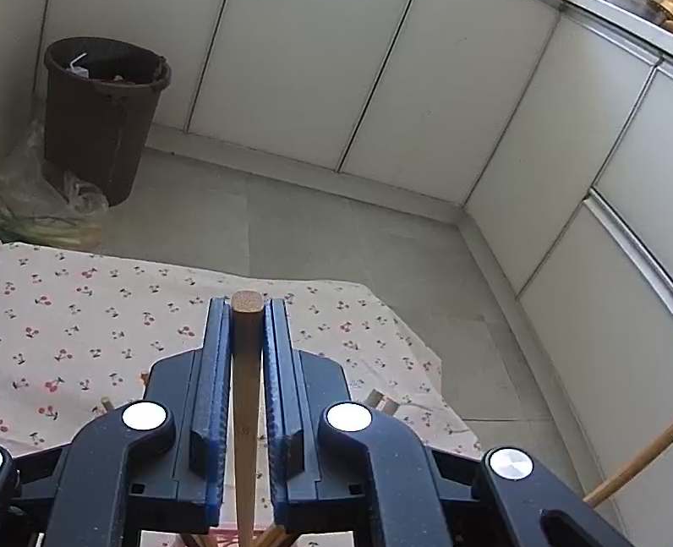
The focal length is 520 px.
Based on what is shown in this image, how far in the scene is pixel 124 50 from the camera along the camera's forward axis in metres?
0.978

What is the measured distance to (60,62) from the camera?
2.861ft

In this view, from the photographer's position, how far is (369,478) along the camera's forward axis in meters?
0.071

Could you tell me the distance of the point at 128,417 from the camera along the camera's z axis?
0.256 ft

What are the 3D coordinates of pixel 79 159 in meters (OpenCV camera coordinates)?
(-0.491, -0.211, 0.899)

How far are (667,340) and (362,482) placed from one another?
0.938 metres

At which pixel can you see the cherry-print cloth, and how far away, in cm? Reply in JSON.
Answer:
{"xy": [14, 356], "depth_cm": 41.2}

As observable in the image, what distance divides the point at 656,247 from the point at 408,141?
2.313ft

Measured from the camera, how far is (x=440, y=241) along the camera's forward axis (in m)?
1.476

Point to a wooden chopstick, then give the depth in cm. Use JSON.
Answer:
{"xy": [247, 398], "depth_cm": 12.2}

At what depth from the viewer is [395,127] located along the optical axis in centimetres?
128.9

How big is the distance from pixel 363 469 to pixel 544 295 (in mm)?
1158

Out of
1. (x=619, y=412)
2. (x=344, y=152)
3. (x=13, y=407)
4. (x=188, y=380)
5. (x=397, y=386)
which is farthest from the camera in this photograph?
(x=344, y=152)

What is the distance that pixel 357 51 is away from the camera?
44.60 inches

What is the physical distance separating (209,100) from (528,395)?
3.298 ft

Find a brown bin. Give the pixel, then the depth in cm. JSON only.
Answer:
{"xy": [103, 113], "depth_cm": 84.4}

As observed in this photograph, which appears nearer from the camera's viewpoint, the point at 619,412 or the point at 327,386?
the point at 327,386

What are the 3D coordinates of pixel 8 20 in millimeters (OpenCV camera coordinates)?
(-598, -455, 740)

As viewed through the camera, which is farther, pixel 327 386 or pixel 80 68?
pixel 80 68

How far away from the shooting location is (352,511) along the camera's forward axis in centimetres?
7.2
